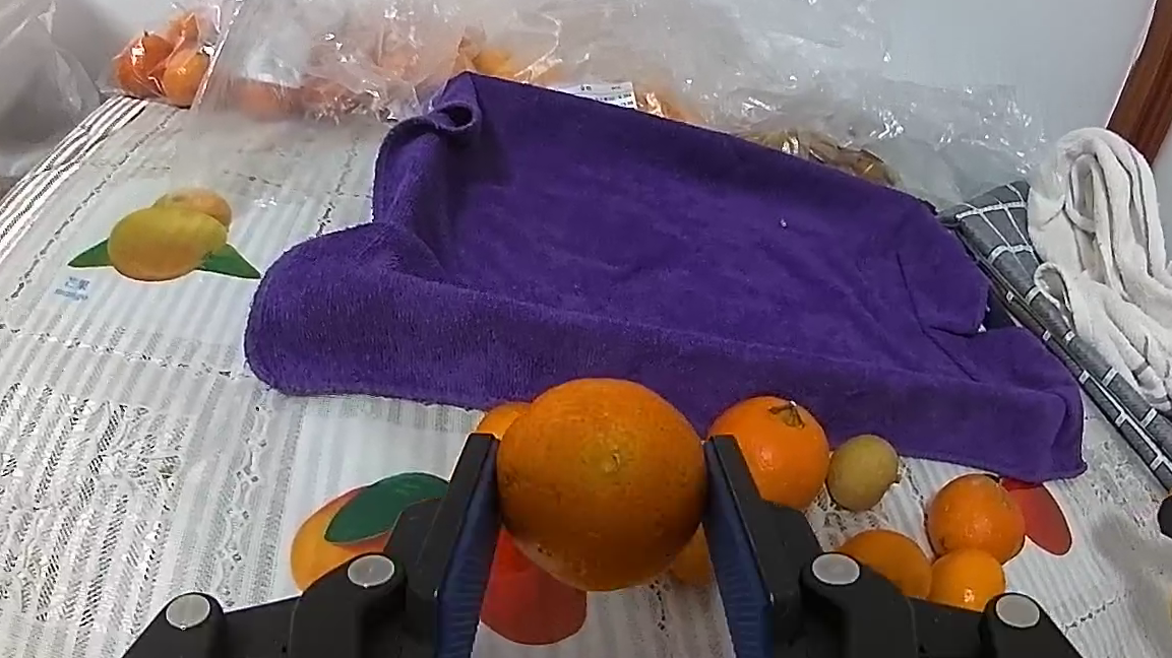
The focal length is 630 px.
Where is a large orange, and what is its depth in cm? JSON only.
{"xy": [602, 482], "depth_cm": 9.7}
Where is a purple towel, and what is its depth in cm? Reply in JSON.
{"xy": [663, 259], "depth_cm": 30.2}
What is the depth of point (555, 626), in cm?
15.1
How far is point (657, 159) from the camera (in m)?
0.375
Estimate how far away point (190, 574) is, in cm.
12.6
